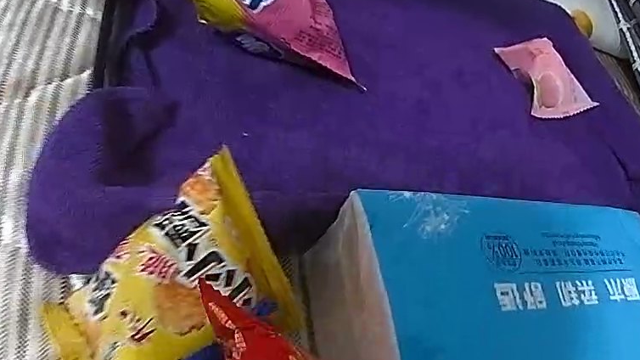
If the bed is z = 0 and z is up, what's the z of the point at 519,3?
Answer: 33 millimetres
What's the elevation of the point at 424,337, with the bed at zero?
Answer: 58 millimetres
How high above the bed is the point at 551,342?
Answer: 60 millimetres
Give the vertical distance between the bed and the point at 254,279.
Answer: 38 millimetres
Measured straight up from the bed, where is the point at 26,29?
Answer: 0 millimetres
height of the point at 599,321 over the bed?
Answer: 60 millimetres
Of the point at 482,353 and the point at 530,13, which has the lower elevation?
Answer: the point at 530,13
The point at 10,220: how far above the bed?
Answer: 0 millimetres
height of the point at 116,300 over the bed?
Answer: 42 millimetres
